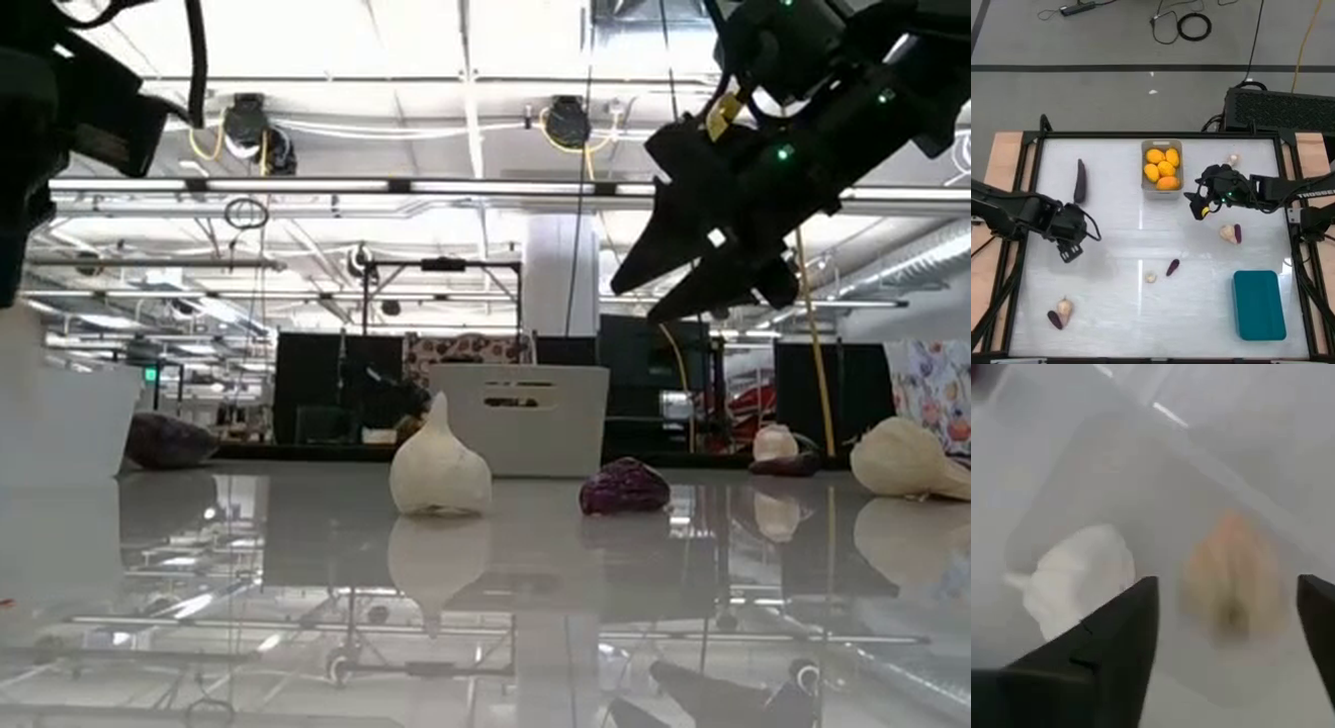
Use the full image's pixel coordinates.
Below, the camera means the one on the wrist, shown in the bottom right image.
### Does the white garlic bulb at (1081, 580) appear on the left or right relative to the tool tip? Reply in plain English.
Horizontally, the white garlic bulb at (1081, 580) is offset from the gripper to the left.

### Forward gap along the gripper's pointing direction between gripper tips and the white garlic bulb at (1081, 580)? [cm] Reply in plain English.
In the gripper's forward direction, the gap from the tips to the white garlic bulb at (1081, 580) measures 3.4 cm.

